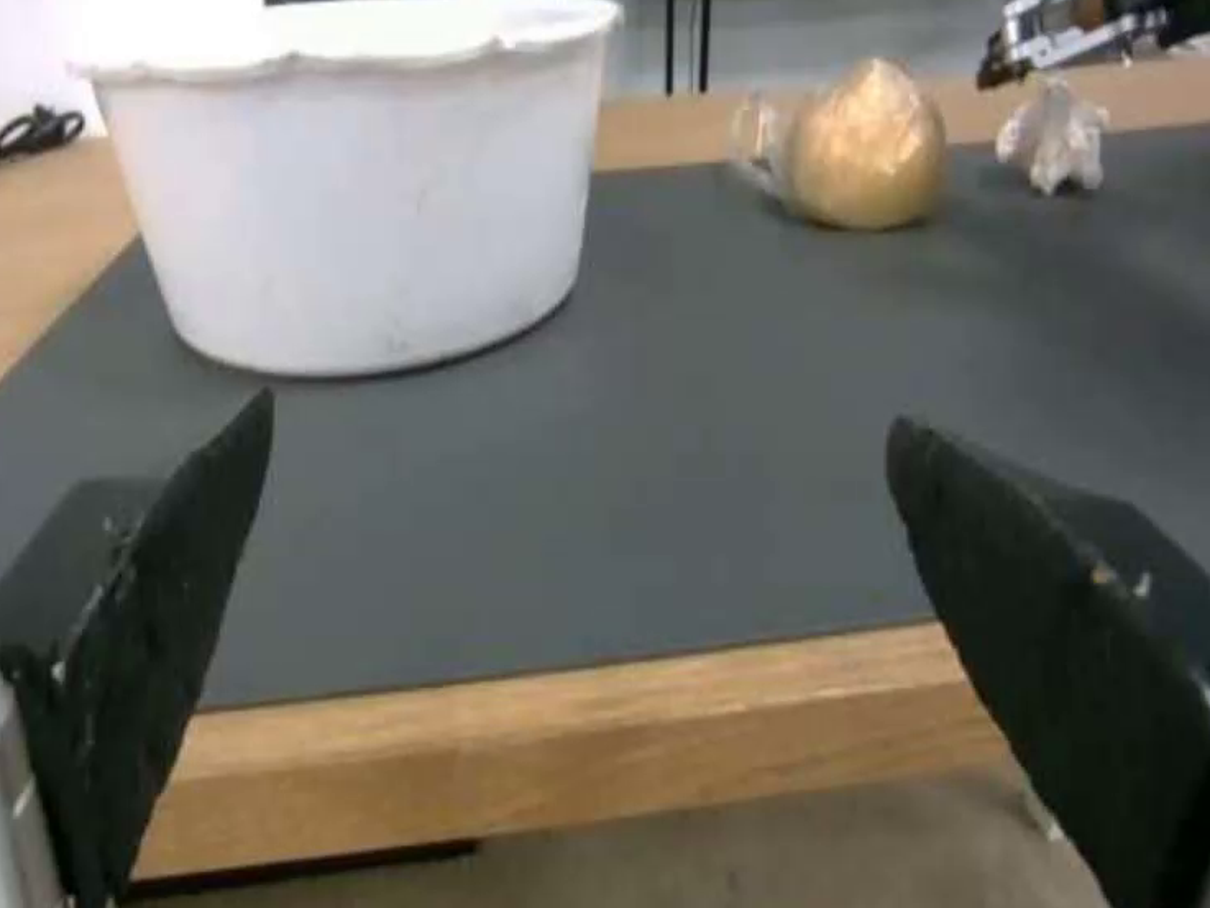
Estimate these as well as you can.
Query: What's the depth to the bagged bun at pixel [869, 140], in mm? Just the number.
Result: 392
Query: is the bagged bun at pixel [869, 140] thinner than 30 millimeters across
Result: Nope.
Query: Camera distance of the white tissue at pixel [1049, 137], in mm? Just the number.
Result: 447
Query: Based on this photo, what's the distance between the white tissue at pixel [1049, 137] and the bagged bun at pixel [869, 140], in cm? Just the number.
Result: 14.0
